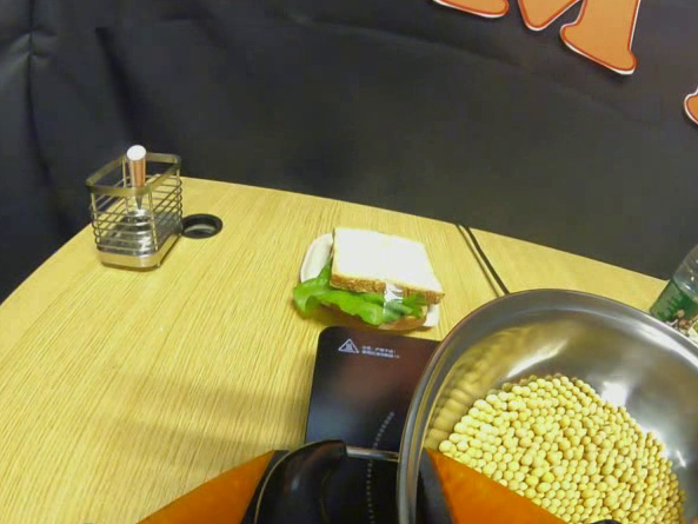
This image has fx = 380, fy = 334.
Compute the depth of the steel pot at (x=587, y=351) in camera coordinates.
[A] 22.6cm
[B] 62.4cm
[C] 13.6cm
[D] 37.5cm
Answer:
[A]
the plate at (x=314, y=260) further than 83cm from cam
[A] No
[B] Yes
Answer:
[A]
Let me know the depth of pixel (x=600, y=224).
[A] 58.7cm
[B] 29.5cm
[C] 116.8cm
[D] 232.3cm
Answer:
[A]
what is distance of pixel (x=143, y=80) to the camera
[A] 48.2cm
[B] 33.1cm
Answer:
[A]
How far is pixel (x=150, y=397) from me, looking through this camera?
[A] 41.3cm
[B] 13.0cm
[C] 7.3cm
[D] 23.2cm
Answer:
[D]
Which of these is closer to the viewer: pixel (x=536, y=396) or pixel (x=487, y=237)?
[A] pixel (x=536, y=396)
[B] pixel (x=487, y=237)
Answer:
[A]
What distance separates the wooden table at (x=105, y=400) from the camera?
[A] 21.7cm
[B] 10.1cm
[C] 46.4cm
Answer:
[A]
